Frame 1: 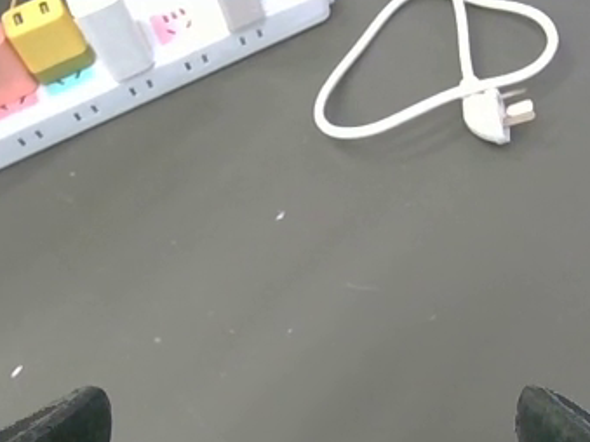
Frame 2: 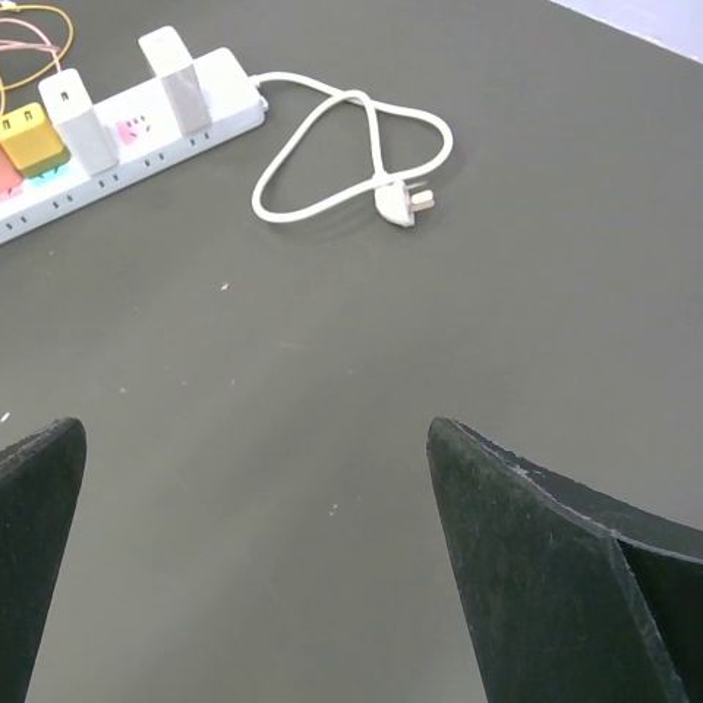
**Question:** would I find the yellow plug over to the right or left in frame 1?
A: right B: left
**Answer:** B

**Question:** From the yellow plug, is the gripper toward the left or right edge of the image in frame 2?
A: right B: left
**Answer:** A

